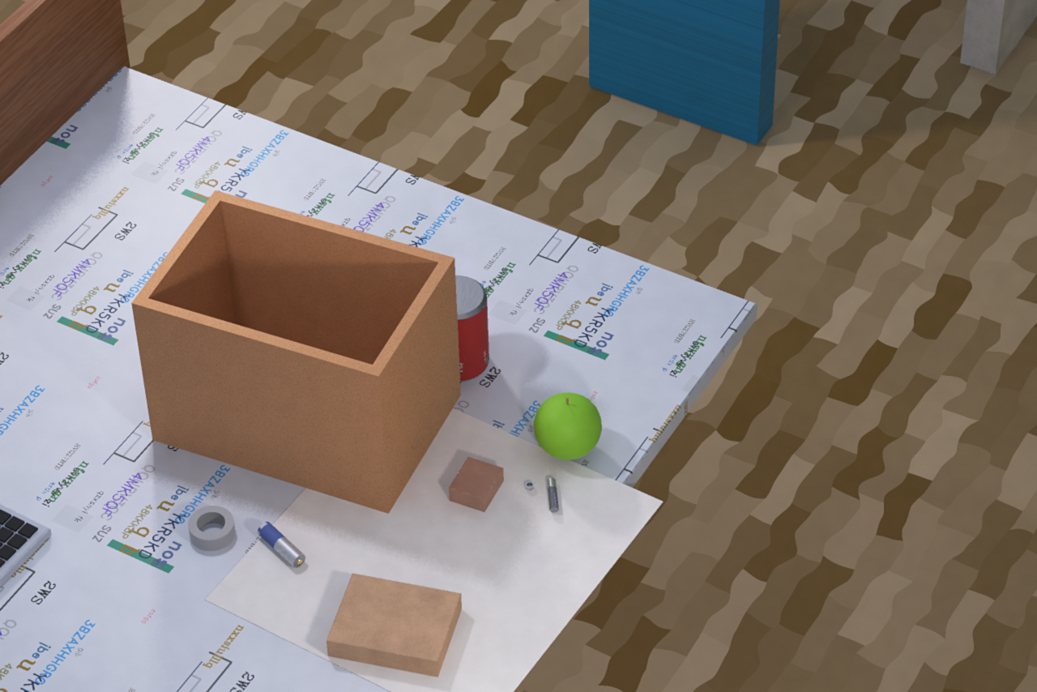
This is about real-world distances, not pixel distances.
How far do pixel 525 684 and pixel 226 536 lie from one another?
34.08 inches

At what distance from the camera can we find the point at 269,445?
326.9 centimetres

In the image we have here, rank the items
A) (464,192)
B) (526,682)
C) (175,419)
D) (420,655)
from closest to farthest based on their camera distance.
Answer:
(420,655) < (175,419) < (526,682) < (464,192)

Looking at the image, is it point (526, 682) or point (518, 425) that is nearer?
point (518, 425)

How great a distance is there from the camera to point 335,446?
3.222 meters

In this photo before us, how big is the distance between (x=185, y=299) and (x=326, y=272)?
0.536ft

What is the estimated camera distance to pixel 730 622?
4.054 m

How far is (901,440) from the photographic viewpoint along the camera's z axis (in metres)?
4.294

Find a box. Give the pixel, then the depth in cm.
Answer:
(394, 625), 311.5 cm

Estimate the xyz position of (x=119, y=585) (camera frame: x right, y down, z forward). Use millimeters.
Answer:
(-439, 263, 3199)

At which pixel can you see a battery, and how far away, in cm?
(552, 495), 326.7 cm

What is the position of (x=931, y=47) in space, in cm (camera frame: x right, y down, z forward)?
(70.1, -50.7, 493.9)

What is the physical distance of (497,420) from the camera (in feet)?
11.042

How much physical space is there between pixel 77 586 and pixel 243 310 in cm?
41.5

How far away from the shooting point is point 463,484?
3.264 m

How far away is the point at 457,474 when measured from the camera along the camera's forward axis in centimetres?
327.6

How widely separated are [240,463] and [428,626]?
34.2 cm

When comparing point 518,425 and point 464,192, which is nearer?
point 518,425

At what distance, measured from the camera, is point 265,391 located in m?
3.207
